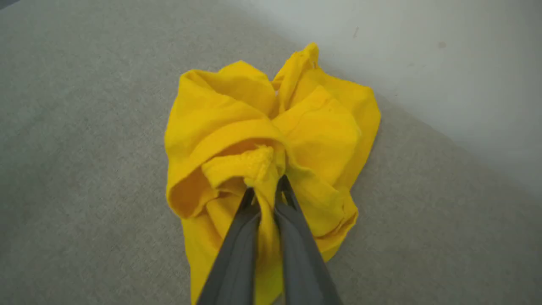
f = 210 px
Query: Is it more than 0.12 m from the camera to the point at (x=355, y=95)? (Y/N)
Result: Y
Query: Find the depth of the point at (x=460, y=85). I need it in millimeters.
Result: 305
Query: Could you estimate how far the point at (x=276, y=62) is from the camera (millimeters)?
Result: 297
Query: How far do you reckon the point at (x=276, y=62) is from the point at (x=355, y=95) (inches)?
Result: 5
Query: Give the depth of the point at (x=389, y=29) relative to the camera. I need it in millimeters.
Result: 321
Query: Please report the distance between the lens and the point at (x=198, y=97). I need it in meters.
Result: 0.12
